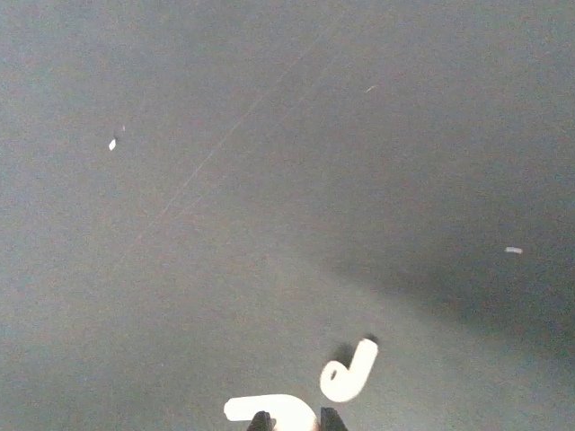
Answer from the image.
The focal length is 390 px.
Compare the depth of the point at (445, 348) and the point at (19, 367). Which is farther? the point at (19, 367)
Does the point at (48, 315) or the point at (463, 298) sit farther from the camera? the point at (48, 315)
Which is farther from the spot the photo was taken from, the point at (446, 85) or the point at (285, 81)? the point at (285, 81)
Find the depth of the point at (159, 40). 274 millimeters
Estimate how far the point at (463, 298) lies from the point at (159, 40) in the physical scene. 254 millimeters
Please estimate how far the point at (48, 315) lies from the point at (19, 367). 37 millimeters
